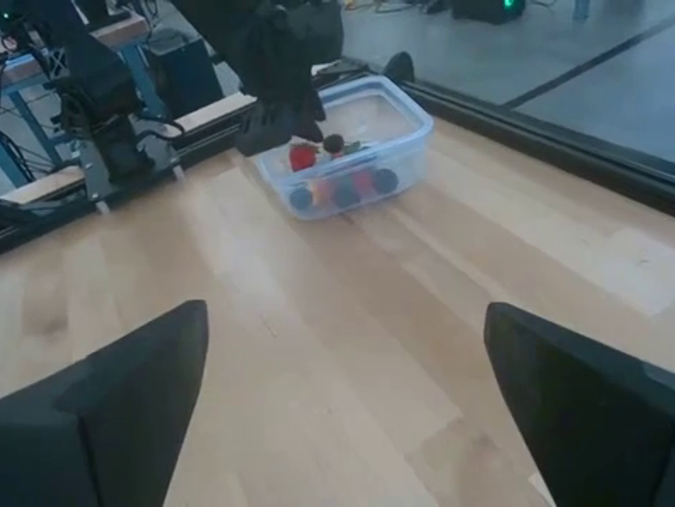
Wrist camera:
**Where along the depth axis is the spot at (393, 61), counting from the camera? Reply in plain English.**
The spot at (393, 61) appears at a camera distance of 649 millimeters.

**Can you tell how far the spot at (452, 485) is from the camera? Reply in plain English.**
The camera depth at the spot at (452, 485) is 258 millimeters.

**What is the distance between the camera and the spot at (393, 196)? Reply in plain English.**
The distance from the camera to the spot at (393, 196) is 473 millimeters.

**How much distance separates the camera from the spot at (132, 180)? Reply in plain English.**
The range from the camera to the spot at (132, 180) is 579 millimeters.

